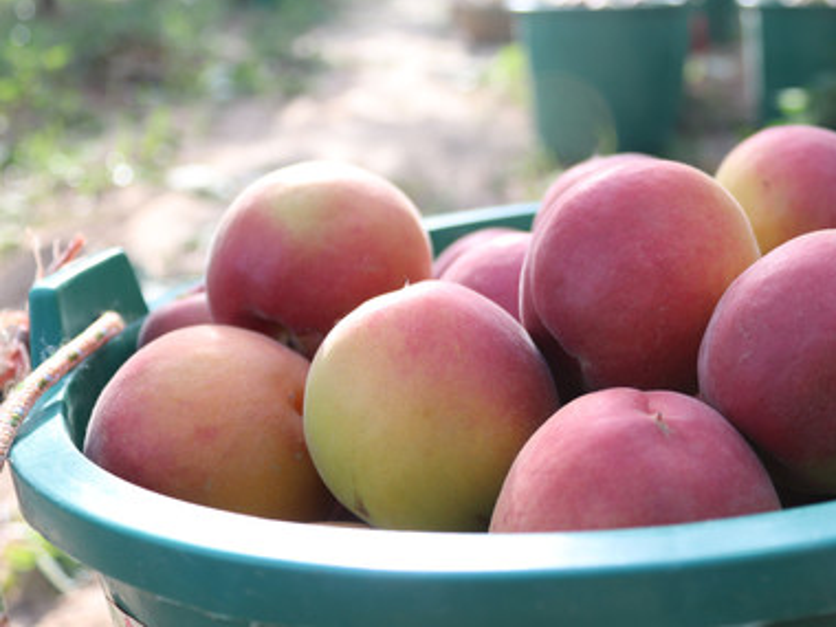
Query: Between the surface at (480, 493) and the background bucket @ (606, 75), which is nearer the lens?
A: the background bucket @ (606, 75) B: the surface at (480, 493)
Result: B
Query: Guess how far the surface at (383, 258) is from the lens.
A: 2.8 meters B: 5.4 meters C: 1.4 meters
Result: C
Query: Please report the distance between the lens and the surface at (467, 333).
A: 1.3 meters B: 0.9 meters
Result: A
Query: what depth is the surface at (276, 388) at
A: 2.7 meters B: 1.4 meters
Result: B
